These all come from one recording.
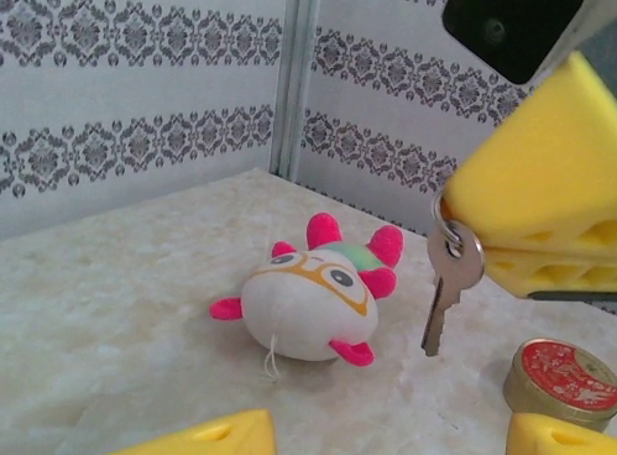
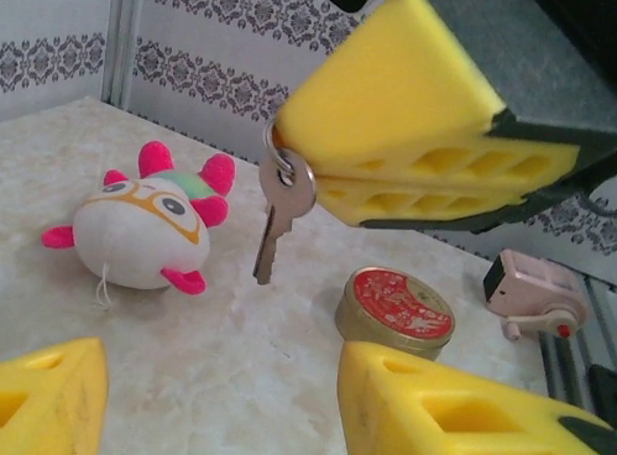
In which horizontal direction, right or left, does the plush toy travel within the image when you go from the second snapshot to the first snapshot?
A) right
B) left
A
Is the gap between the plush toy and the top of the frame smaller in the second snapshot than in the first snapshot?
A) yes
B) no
A
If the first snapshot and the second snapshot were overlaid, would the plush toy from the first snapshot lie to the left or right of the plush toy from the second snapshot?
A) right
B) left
A
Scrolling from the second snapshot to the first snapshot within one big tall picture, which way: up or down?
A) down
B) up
B
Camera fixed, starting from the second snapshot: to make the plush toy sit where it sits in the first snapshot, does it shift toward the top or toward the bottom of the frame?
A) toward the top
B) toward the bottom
B
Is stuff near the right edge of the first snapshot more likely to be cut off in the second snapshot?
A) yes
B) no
B
